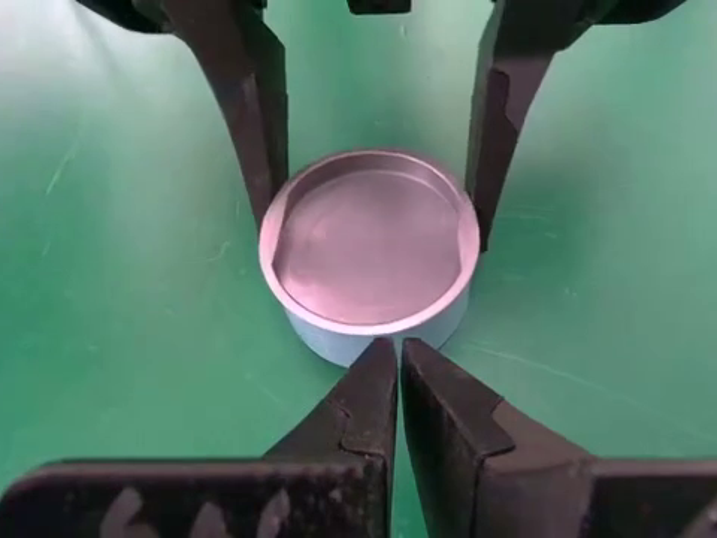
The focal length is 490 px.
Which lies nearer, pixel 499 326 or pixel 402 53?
pixel 499 326

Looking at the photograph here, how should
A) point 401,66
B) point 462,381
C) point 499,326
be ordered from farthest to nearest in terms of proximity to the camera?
point 401,66
point 499,326
point 462,381

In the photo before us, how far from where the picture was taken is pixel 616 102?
0.200 m

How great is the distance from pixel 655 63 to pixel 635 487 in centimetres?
23.0

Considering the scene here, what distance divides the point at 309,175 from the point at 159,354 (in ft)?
0.269

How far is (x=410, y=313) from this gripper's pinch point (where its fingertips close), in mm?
17

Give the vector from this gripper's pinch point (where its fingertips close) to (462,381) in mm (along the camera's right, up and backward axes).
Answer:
(8, 1, 29)

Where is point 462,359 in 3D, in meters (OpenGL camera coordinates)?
(0.032, -0.028, -0.152)

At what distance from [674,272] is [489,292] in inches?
2.39

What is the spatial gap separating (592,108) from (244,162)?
0.489 feet

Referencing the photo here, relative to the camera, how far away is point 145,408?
0.155 meters

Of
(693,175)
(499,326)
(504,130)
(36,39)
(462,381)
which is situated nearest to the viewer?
(462,381)

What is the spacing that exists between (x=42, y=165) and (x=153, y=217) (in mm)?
72

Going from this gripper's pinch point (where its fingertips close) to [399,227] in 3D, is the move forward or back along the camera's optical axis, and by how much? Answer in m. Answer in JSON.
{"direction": "forward", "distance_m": 0.028}

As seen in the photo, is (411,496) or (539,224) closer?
(411,496)

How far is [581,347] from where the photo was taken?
0.150 metres

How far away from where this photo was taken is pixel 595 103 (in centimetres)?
20.1

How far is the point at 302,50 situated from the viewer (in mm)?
242

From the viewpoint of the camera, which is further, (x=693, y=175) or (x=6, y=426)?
(x=693, y=175)

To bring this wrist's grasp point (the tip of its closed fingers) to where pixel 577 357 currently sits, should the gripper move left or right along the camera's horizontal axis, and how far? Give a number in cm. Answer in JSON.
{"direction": "right", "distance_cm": 5.8}

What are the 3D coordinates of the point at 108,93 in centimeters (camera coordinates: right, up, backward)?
(-12.7, 8.9, -24.3)

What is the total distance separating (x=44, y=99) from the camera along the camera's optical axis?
24.7 centimetres

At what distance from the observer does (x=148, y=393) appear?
0.158 meters

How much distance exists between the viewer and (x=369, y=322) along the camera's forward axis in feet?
0.405

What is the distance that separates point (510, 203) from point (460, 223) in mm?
60

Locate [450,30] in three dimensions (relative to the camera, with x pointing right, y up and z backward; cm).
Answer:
(4.5, 11.6, -23.6)

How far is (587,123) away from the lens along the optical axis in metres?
0.196
